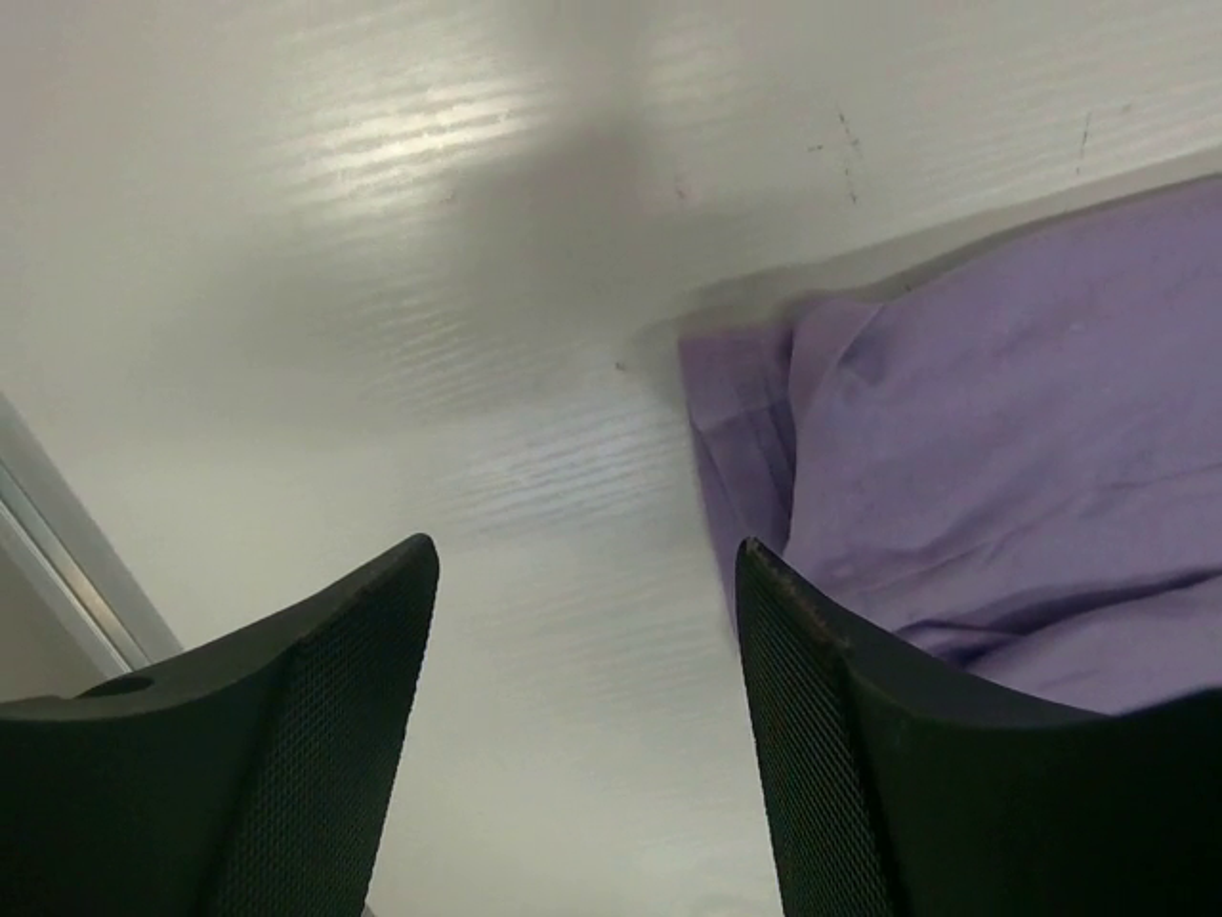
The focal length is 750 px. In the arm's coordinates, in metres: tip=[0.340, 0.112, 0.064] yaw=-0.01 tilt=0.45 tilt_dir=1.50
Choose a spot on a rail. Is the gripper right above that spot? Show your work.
Rail: at (58, 554)
Where the gripper would land: (583, 444)
Error right in the image ≈ -0.150 m
Error up in the image ≈ -0.033 m
Image right, in the arm's axes = (cos(yaw), sin(yaw)) = (cos(-0.01), sin(-0.01)) = (1.000, -0.010)
Image up, in the arm's axes = (-sin(yaw), cos(yaw)) = (0.010, 1.000)
Move = error right × image right + error up × image up = -0.150 × (1.000, -0.010) + (-0.033) × (0.010, 1.000) = (-0.150, -0.032) m
New position = tip + move = (0.340, 0.112) + (-0.150, -0.032) = (0.190, 0.080) m
Distance to move = √((-0.150)² + (-0.032)²) = 0.153 m
Lined up (within 0.02 m)? 0.153 ≥ 0.02, so no
